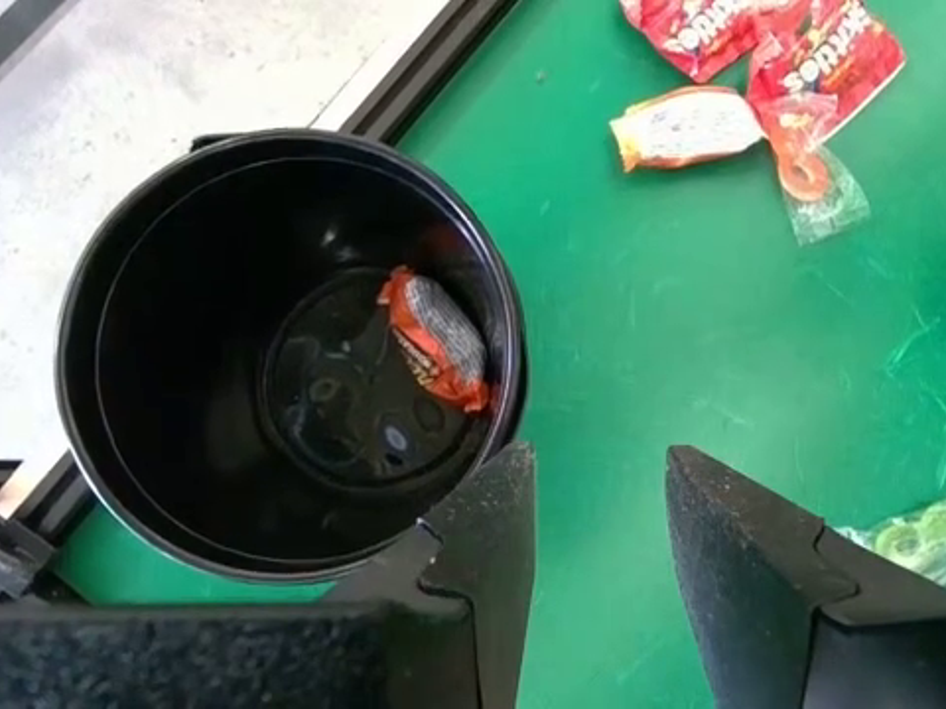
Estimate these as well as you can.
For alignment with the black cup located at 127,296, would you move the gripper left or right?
That's left.
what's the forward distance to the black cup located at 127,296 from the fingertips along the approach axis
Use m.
The black cup located at 127,296 is 0.117 m ahead.
